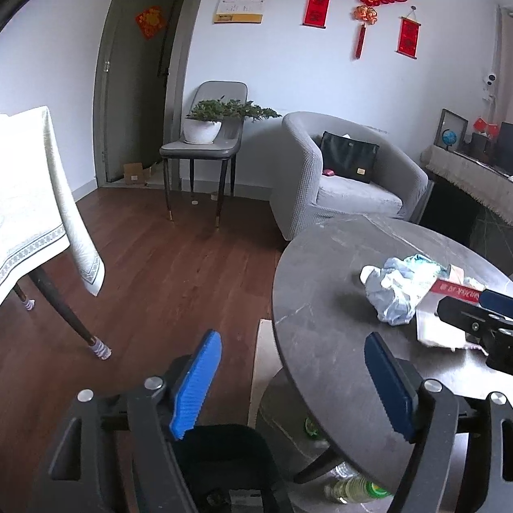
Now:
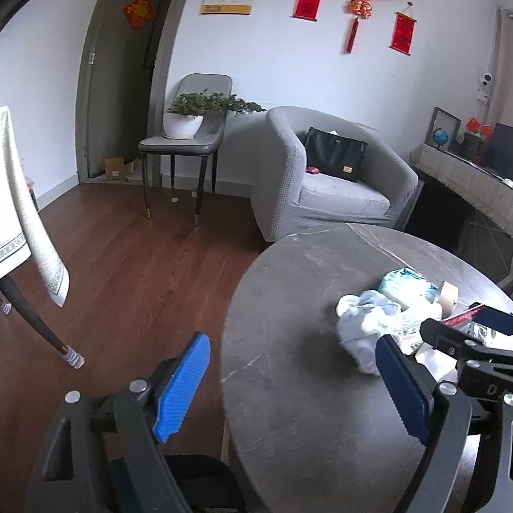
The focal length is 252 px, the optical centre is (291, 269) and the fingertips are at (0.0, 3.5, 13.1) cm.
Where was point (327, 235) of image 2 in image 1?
[348, 223]
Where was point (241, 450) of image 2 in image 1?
[293, 372]
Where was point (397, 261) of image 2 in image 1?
[409, 245]
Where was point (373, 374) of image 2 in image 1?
[387, 322]
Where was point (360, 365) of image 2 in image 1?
[378, 313]
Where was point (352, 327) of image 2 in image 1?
[374, 283]
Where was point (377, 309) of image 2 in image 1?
[396, 271]
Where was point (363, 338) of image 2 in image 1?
[381, 291]
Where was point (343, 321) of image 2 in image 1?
[368, 280]
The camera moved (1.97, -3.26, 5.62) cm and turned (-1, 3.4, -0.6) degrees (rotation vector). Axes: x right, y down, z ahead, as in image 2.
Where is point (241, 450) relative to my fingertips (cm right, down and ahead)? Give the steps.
Same point in image 1: (293, 372)
Lens distortion: too large to triangulate
Estimated depth ≈ 11.5 cm
Right of the camera ≈ -2.8 cm
Down from the camera ≈ 10.4 cm
Offset = (right, down, depth) - fingertips = (-2.8, 10.4, 11.5) - (0.0, 3.5, 13.1) = (-2.8, 6.9, -1.6) cm
Is that point where the fingertips would close? no
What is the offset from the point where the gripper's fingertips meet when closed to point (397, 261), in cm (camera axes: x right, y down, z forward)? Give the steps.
Same point in image 1: (409, 245)
Lens distortion: too large to triangulate
Estimated depth ≈ 32.7 cm
Right of the camera ≈ 14.8 cm
Down from the camera ≈ -1.1 cm
Offset = (right, down, depth) - fingertips = (14.8, -1.1, 32.7) - (0.0, 3.5, 13.1) = (14.8, -4.6, 19.6) cm
Is that point where the fingertips would close? no
